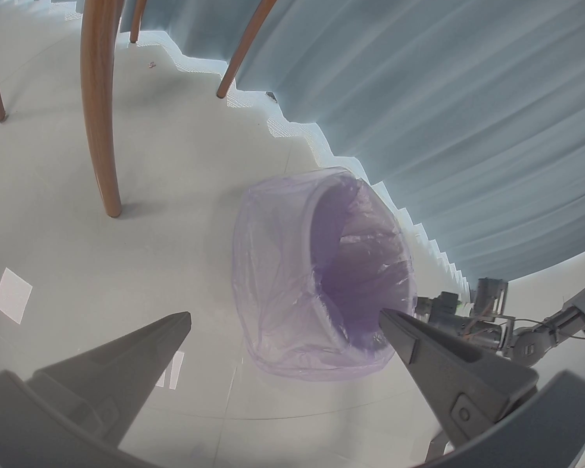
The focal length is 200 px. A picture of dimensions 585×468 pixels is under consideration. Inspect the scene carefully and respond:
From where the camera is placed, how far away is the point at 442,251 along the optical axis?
1.15 m

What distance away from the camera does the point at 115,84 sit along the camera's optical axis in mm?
298

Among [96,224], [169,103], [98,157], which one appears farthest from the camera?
[169,103]

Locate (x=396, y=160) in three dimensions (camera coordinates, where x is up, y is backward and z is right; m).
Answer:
(0.282, -0.730, 0.418)

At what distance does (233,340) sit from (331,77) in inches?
27.09

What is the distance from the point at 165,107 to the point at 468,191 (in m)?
1.12

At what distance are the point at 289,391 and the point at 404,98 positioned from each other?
33.38 inches

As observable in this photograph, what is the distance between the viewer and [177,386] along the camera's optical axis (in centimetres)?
28.9

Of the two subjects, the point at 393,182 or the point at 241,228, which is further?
the point at 393,182

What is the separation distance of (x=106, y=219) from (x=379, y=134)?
75.8 cm

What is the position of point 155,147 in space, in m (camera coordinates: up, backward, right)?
(0.175, -0.343, -0.284)

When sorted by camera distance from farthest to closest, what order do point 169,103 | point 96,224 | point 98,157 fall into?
point 169,103, point 96,224, point 98,157

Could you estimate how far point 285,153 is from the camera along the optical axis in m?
0.58

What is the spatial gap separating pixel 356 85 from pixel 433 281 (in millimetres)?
1073

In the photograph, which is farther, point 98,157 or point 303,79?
point 303,79

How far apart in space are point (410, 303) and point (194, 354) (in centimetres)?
39.0

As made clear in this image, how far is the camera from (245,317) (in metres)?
0.38

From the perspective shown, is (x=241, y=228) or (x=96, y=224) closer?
(x=96, y=224)

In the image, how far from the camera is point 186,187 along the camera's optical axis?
0.37 m

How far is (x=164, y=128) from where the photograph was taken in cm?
36.3

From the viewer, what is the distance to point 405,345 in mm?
75

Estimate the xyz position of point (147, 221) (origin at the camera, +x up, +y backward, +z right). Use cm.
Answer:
(1.7, -31.0, -25.6)

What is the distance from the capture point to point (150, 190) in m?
0.32
